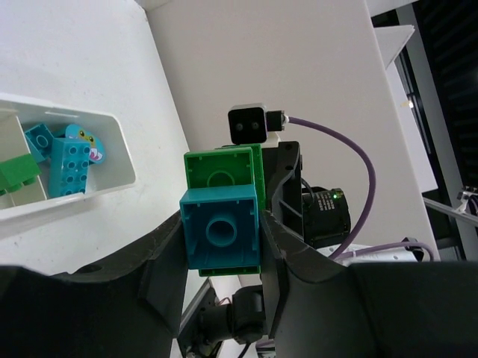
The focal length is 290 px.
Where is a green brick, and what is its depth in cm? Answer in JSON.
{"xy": [221, 167], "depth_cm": 13.8}
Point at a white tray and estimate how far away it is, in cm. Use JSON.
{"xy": [20, 112], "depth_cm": 26.0}
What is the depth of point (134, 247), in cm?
9.3
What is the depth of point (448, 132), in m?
3.637
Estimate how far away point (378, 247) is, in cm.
42.5
